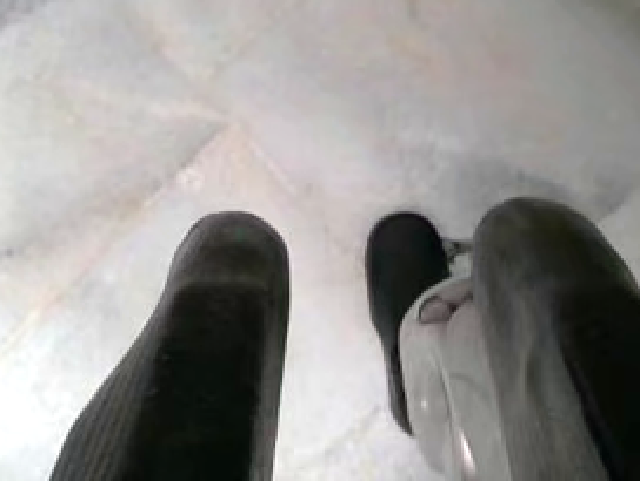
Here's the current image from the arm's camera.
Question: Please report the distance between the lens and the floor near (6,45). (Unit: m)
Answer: 0.628 m

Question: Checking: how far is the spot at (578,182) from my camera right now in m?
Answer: 0.637 m

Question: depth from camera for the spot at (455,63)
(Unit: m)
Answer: 0.629 m

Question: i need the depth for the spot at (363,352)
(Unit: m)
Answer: 0.650 m

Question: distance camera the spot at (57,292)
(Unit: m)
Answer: 0.648 m

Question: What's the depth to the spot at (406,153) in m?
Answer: 0.636 m

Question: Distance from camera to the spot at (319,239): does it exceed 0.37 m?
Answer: yes

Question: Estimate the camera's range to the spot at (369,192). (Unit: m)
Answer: 0.639 m

